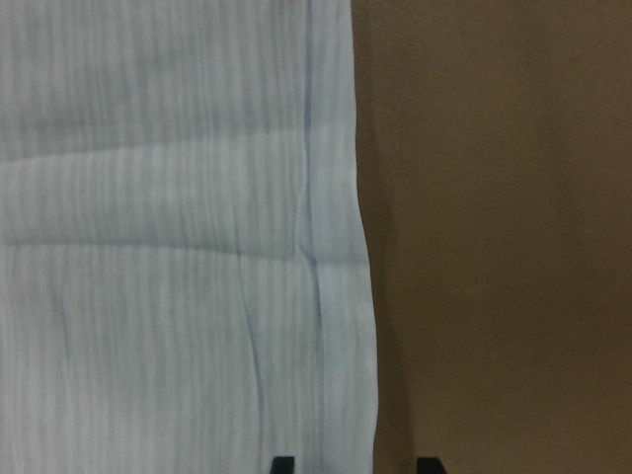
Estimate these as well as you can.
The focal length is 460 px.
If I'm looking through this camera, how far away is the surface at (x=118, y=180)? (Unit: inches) Looks like 5.9 inches.
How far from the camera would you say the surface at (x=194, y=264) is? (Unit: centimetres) Close to 15.1 centimetres.
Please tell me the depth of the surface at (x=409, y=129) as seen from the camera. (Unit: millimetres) Close to 154 millimetres.
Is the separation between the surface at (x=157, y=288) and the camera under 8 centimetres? No
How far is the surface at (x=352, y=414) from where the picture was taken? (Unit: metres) 0.154 metres or so.
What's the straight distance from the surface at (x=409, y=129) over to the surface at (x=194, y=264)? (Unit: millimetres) Estimated: 85 millimetres.
